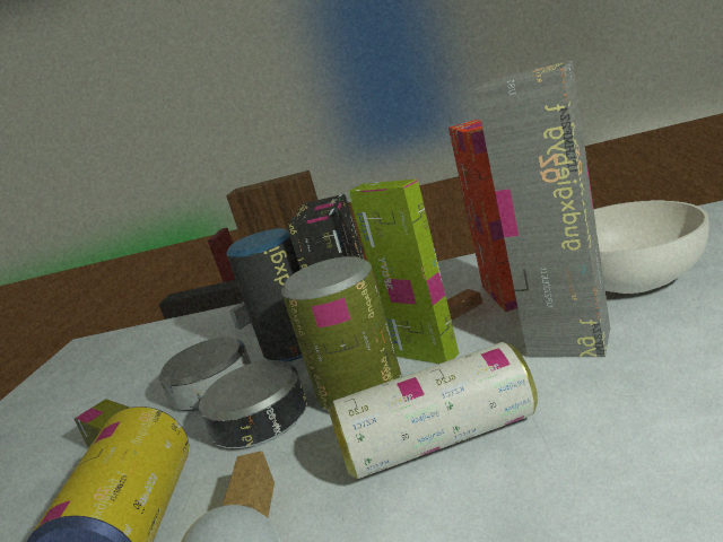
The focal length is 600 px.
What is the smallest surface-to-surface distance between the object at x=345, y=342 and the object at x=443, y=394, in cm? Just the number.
4
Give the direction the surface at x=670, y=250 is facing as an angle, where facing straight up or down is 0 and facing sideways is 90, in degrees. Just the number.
88
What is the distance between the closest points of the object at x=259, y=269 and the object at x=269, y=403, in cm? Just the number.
5
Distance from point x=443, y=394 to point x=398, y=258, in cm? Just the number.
14
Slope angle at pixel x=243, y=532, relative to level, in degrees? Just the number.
38
